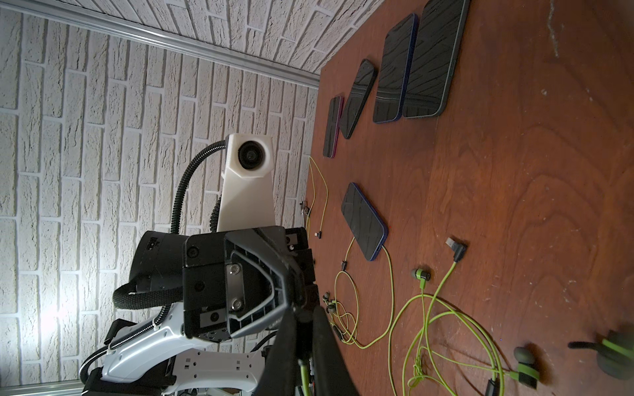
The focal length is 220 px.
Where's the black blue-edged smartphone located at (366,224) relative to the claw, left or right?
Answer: Right
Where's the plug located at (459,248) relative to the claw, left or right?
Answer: Right
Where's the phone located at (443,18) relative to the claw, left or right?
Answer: Right
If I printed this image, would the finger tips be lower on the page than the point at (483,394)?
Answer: No
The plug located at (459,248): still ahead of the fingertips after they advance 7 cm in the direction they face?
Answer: Yes
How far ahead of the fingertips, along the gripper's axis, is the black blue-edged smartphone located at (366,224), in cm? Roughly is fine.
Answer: 27 cm
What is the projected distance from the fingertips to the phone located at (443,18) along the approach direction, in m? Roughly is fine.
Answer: 0.28 m
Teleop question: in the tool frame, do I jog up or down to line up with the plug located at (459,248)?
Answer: Down
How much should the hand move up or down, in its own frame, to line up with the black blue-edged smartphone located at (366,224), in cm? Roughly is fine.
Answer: 13 cm down
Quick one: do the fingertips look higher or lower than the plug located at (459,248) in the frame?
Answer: Lower
